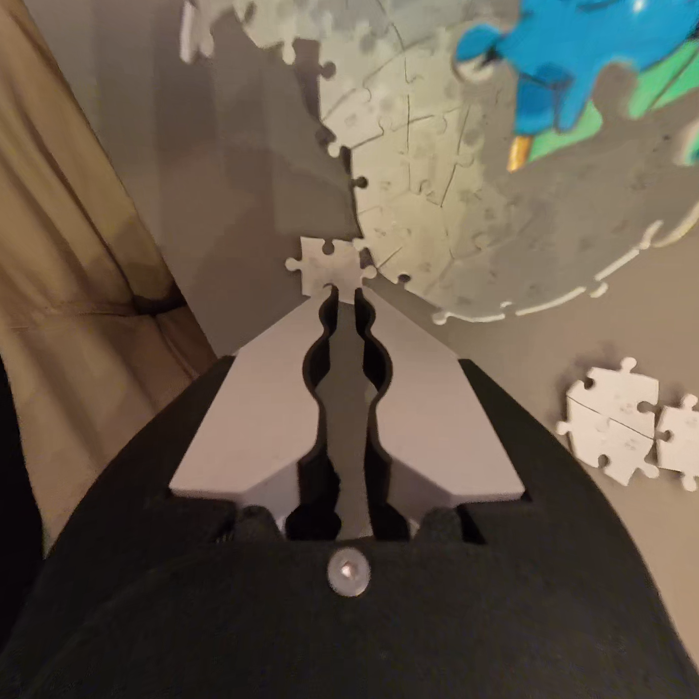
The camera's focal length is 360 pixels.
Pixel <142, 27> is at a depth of 0.157 m.
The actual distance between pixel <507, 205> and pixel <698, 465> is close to 0.149 m.
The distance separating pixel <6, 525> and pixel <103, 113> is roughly 0.180 m.
